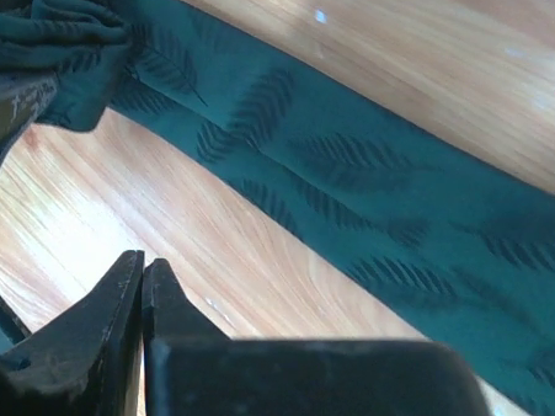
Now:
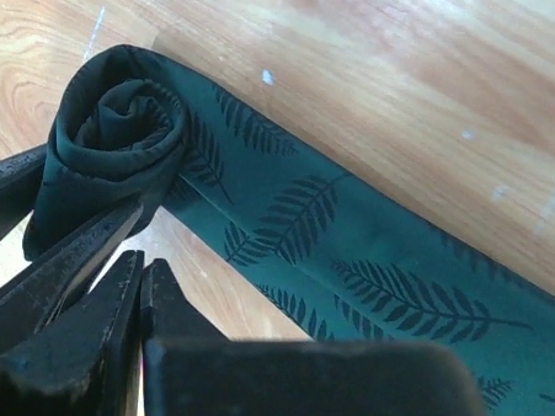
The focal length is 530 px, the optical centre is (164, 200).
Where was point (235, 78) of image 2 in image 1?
[287, 19]
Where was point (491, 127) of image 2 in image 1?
[531, 41]
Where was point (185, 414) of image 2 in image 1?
on the gripper
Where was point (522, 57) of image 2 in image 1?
out of view
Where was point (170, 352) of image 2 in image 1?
on the gripper
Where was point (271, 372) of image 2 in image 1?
on the gripper
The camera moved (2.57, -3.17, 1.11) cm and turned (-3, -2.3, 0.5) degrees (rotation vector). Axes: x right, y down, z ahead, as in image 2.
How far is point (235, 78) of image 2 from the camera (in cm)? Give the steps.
Same point in image 1: (287, 19)
Lens distortion: small
With the camera's turn undone = (287, 19) rotated by (3, 2.3, -0.5) degrees = (311, -16)
Disparity in y = -16 - 78 = -94 px
Pixels from centre = -16 - 200 = -216 px
Depth = (focal length · move down - pixels from centre · move ahead) / disparity = (530 · (-3.17) - (-216) · 1.11) / (-94) = (-1680.1 - (-239.76)) / (-94) = -1440.34 / (-94) = 15.3 cm
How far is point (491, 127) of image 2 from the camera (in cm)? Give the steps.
Same point in image 1: (531, 41)
Lens distortion: small
With the camera's turn undone = (531, 41) rotated by (3, 2.3, -0.5) degrees = (569, 2)
Disparity in y = 2 - 127 = -125 px
Pixels from centre = 2 - 200 = -198 px
Depth = (focal length · move down - pixels from centre · move ahead) / disparity = (530 · (-3.17) - (-198) · 1.11) / (-125) = (-1680.1 - (-219.78)) / (-125) = -1460.32 / (-125) = 11.7 cm
